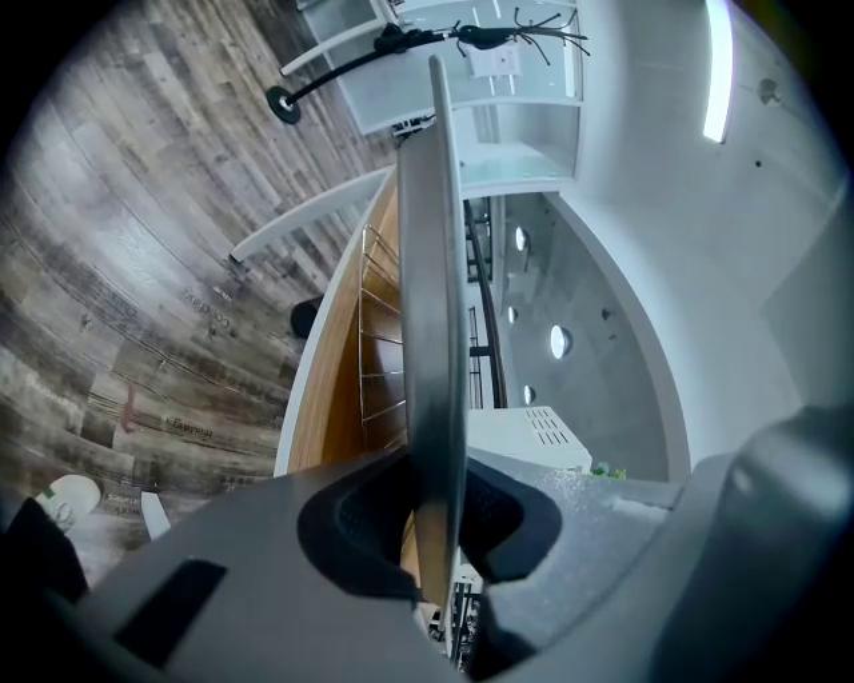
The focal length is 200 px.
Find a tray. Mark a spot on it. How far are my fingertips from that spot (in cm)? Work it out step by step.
Where the fingertips would meet: pixel (438, 434), depth ≈ 11.0 cm
Tray: pixel (431, 266), depth ≈ 6.4 cm
Ahead = object depth − fingertip depth = 6.4 − 11.0 = -4.6 cm
Right of the fingertips ≈ -0.6 cm
Down from the fingertips ≈ -7.8 cm
Total distance = √(ahead² + right² + down²) = √((-4.6)² + (-0.6)² + (-7.8)²) = 9.1 cm
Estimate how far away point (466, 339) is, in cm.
6.6
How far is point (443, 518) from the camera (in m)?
0.074
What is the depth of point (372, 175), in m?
0.415
